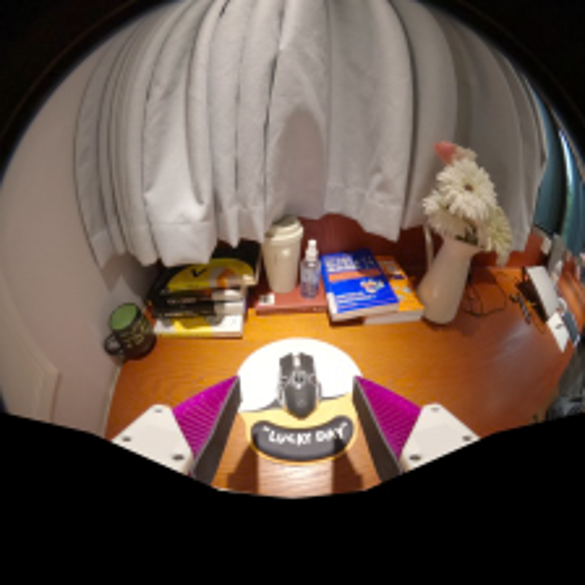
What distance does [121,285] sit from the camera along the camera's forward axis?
1.410 ft

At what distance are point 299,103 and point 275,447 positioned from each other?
1.696 ft

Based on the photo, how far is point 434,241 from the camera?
0.584m

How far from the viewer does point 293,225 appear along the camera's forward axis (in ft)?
1.418

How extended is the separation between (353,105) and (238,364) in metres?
0.577

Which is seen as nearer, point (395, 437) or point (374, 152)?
point (395, 437)

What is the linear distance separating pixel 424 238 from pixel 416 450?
0.659 metres

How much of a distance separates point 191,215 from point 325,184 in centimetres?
28.3

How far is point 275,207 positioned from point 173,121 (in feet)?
0.781

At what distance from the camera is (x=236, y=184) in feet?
1.038

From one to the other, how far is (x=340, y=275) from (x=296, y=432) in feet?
1.184

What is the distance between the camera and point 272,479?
0.254m

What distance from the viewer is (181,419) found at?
91mm

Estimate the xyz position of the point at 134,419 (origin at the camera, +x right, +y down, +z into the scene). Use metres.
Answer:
(-0.306, 0.246, 0.303)

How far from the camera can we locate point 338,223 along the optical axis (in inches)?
21.89

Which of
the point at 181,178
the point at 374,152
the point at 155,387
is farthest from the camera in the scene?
the point at 155,387

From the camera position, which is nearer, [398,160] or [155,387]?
[398,160]

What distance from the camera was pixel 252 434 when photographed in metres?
0.303

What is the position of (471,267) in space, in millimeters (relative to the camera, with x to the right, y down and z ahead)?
(665, -90, 652)

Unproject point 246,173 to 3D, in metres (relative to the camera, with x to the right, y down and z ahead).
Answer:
(-0.069, -0.176, 0.304)

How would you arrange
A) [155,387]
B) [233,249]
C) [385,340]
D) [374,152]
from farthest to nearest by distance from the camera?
[233,249]
[385,340]
[155,387]
[374,152]

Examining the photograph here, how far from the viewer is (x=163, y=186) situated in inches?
10.80

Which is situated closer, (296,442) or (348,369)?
(296,442)
